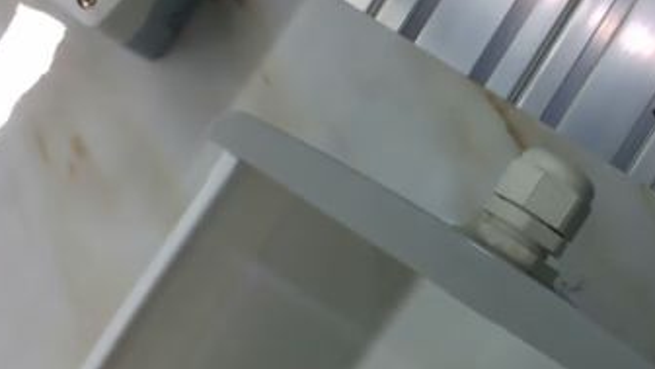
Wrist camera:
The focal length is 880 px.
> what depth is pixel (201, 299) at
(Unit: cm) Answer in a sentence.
Judging by eye, pixel (201, 299) is 30.1 centimetres from the camera.
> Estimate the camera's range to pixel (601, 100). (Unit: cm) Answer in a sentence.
The depth at pixel (601, 100) is 40.7 centimetres.
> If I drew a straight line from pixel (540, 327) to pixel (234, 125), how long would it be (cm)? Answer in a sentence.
The segment joining pixel (540, 327) and pixel (234, 125) has a length of 9.6 centimetres.
